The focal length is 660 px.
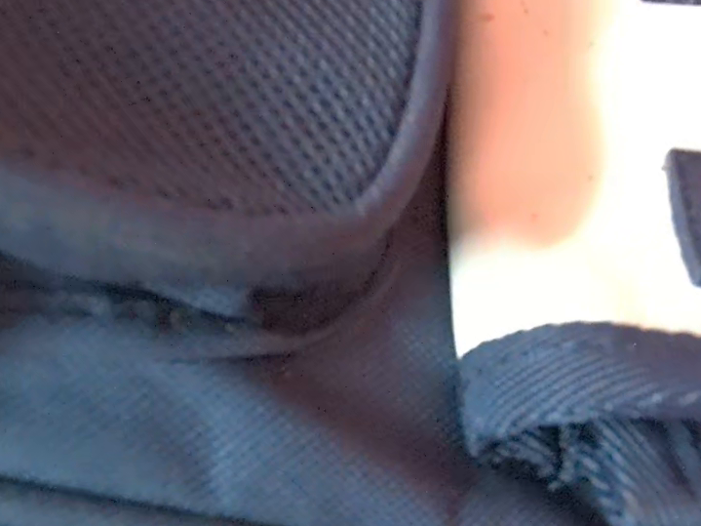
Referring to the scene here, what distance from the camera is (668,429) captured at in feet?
0.26

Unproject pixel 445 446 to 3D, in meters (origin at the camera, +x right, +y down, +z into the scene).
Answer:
(0.013, 0.023, 0.084)

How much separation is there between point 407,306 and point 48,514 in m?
0.05

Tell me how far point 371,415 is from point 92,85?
0.05 metres

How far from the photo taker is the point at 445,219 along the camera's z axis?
102 millimetres

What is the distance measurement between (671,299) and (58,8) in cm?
8.2

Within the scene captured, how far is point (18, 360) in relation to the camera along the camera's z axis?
76 mm

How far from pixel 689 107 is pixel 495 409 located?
2.27 inches

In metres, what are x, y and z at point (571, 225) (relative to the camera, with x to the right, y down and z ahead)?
(0.033, -0.005, 0.094)

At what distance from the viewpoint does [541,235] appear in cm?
9.4

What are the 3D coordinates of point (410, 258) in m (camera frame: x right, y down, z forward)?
(0.009, 0.000, 0.098)

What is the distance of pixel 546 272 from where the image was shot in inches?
3.58

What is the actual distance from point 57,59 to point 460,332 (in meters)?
0.06

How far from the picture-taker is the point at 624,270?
89 mm

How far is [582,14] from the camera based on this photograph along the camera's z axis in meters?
0.12

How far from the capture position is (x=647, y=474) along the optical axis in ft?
0.25

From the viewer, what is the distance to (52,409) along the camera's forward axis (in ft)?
0.25
